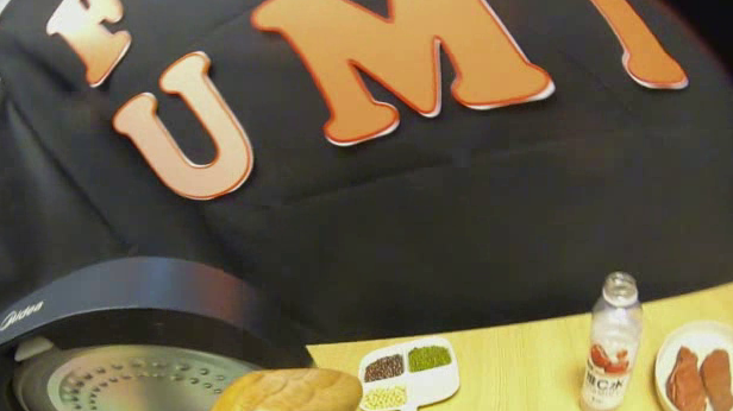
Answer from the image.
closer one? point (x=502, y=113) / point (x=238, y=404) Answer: That's point (x=238, y=404).
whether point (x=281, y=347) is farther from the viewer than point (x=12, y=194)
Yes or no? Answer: no
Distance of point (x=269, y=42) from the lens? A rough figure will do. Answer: Roughly 57 centimeters from the viewpoint.
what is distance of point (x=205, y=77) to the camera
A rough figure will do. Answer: It's 61 centimeters away.
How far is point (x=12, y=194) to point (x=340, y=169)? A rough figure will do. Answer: roughly 76 centimeters
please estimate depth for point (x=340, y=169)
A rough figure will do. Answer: That's 63 centimeters.
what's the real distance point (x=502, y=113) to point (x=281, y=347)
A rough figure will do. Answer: Approximately 52 centimeters.
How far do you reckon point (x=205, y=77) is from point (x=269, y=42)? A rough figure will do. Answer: My estimate is 14 centimeters.
